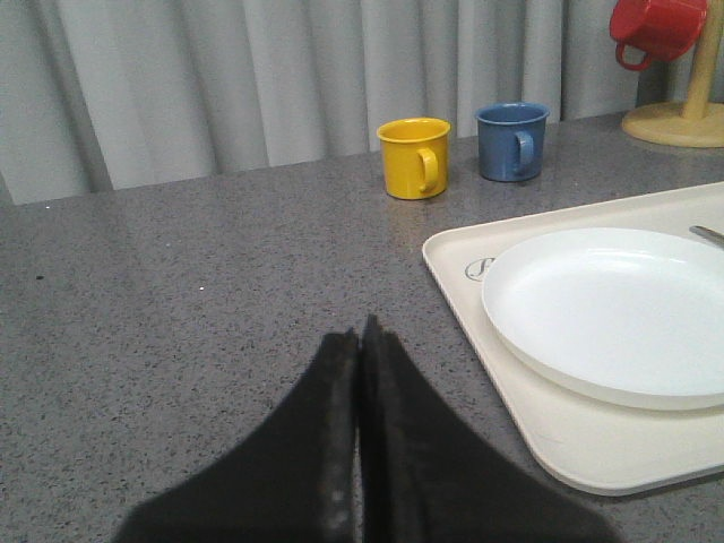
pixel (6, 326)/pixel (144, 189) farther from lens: Pixel (144, 189)
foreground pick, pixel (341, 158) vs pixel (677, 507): Pixel (677, 507)
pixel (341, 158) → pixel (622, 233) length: 15.6 in
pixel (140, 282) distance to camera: 19.6 in
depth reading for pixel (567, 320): 15.0 in
